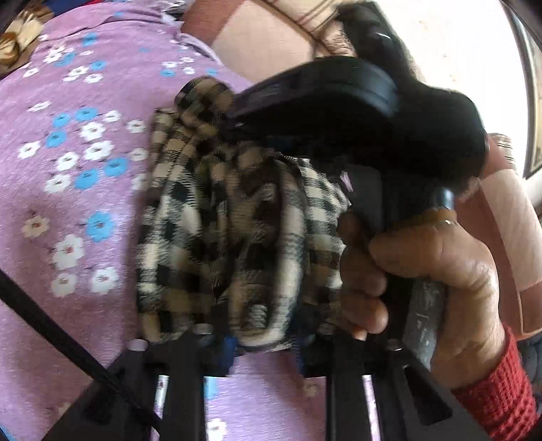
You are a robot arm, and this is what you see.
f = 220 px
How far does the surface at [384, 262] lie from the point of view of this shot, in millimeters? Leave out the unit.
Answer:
77
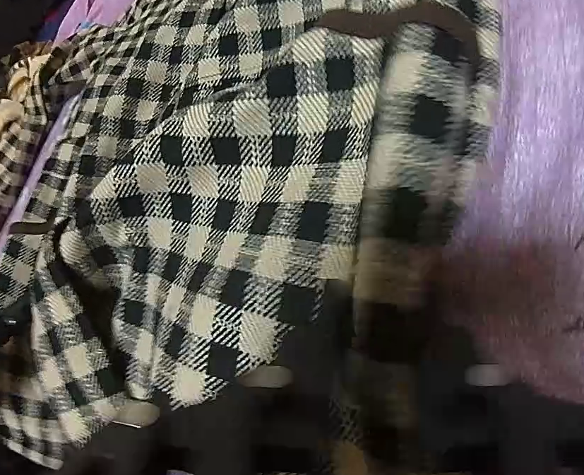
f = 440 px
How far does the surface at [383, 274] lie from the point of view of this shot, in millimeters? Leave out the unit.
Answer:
116
